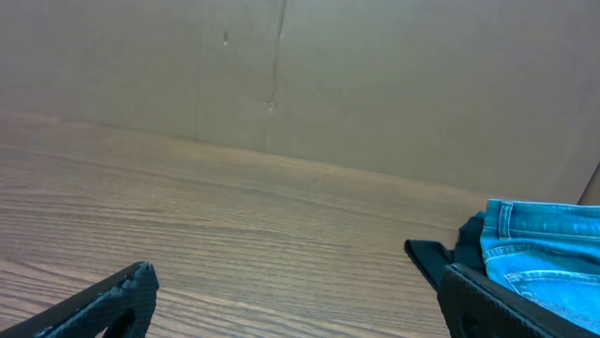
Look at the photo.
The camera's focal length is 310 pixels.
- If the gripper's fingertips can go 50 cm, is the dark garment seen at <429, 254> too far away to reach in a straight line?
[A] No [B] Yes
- [A] No
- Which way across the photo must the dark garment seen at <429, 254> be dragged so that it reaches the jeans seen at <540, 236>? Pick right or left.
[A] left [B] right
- [B] right
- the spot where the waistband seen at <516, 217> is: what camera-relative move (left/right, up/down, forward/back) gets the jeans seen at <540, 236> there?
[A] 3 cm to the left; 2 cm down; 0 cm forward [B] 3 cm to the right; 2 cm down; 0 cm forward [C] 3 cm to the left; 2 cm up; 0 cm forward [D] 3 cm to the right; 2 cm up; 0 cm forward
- [C] 3 cm to the left; 2 cm up; 0 cm forward
